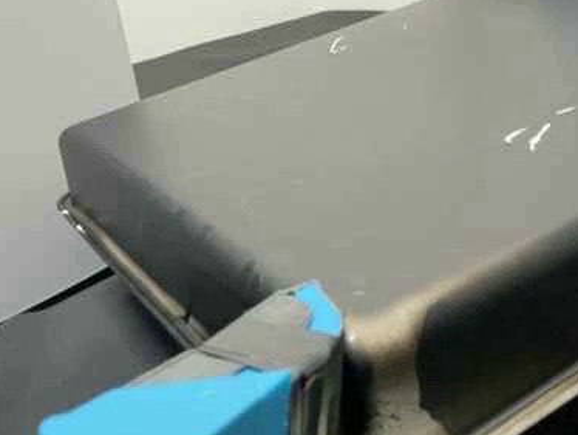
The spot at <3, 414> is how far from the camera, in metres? 0.31 m
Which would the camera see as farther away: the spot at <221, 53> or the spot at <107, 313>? The spot at <221, 53>
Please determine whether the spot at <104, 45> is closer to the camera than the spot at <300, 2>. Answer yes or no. Yes
